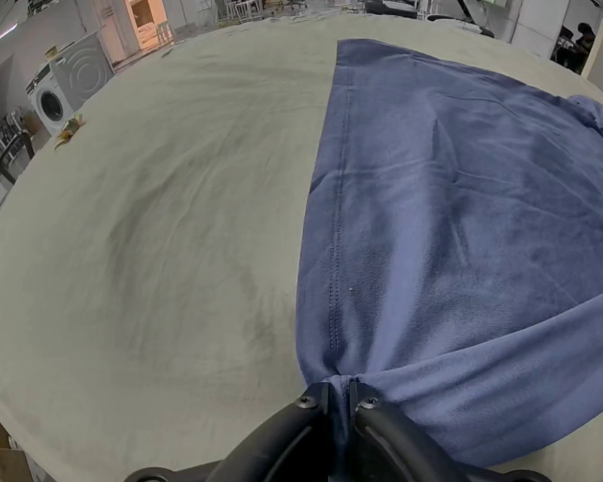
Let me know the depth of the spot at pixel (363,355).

Approx. 106 mm.

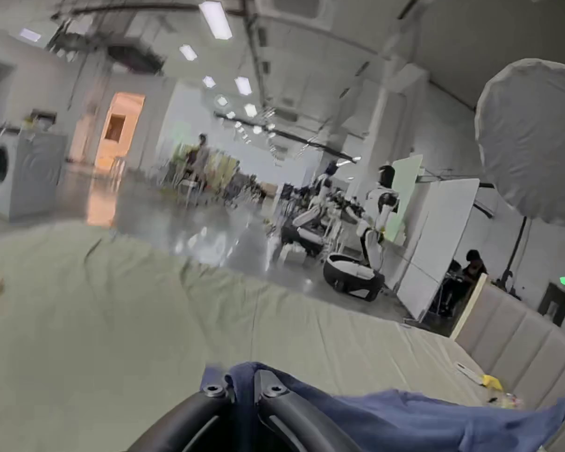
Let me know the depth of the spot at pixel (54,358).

Approx. 288 mm.

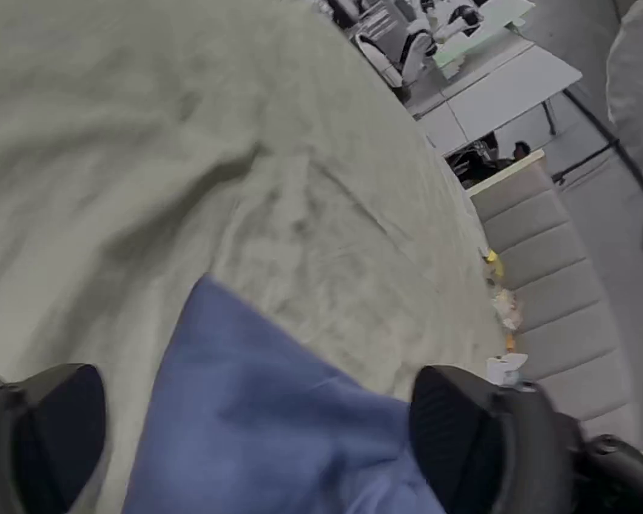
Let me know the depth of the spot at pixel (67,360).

Approx. 97 mm.

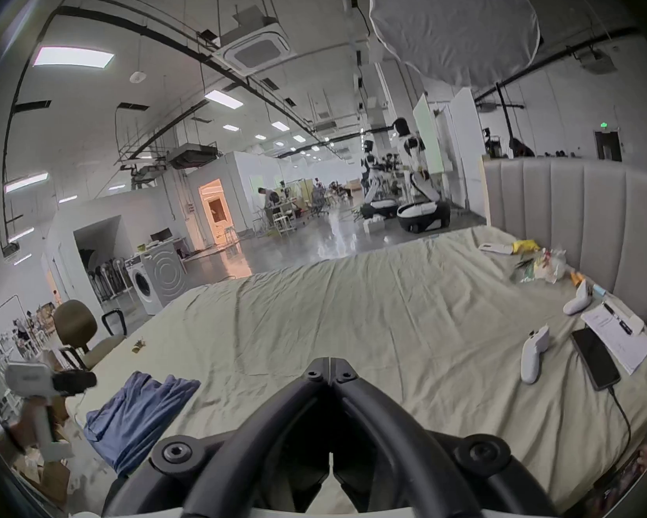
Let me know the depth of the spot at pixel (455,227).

Approx. 2536 mm.

